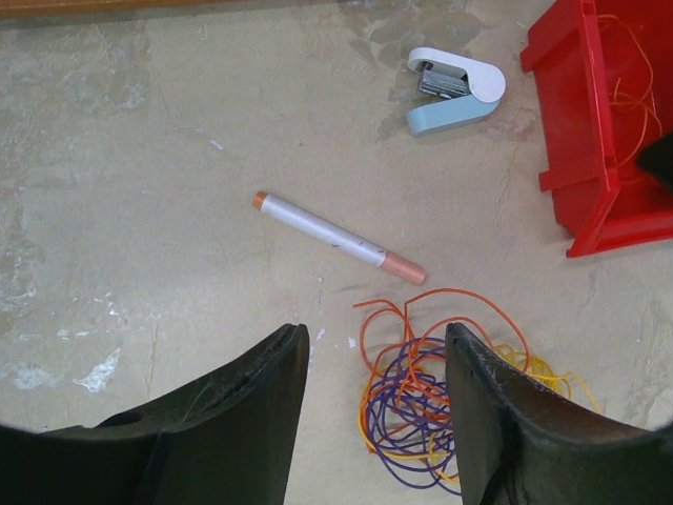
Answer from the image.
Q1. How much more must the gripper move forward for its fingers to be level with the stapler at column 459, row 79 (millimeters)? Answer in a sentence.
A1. The remaining forward travel before the fingers are even with the stapler at column 459, row 79 is 208 mm.

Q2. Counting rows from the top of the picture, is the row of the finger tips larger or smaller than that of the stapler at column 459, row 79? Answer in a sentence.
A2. The row number is larger for the finger tips.

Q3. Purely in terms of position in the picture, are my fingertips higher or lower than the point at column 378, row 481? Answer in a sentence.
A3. In the picture, the fingertips appear higher than the point at column 378, row 481.

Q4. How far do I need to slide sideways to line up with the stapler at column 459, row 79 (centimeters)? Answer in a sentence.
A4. Compared with the fingertips, the stapler at column 459, row 79 sits off to the side by 4.8 cm right.

